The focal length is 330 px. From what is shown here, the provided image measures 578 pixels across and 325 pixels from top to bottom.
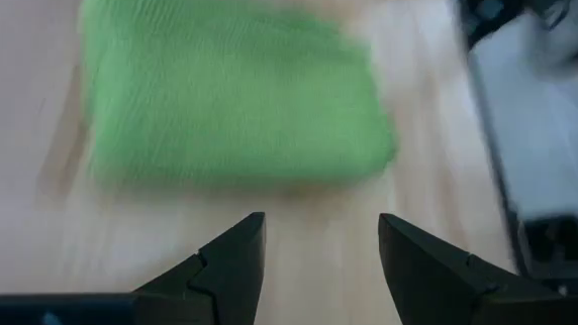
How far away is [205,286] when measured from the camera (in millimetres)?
60

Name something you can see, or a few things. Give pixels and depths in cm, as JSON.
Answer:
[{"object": "towel", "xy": [229, 95], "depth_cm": 17.2}]

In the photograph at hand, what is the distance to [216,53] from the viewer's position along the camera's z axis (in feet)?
0.58

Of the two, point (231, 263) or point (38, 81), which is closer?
point (231, 263)

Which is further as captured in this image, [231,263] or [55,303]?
[231,263]

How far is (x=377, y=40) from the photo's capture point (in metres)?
0.27

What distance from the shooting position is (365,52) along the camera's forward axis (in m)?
0.25

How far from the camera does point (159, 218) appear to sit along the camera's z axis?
13.2 cm

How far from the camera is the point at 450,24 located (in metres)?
0.36

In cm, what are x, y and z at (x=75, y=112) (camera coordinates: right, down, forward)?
(-8.4, -2.0, 13.0)

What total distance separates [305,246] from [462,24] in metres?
0.36

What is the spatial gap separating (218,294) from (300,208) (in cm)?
11.4

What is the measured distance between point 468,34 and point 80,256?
43.5 centimetres

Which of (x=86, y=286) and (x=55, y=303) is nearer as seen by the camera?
(x=55, y=303)

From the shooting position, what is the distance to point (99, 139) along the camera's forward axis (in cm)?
13.1

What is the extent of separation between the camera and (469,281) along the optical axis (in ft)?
0.20

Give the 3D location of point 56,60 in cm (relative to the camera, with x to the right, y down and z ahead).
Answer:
(-9.4, -4.1, 13.2)

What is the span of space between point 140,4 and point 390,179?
0.579ft
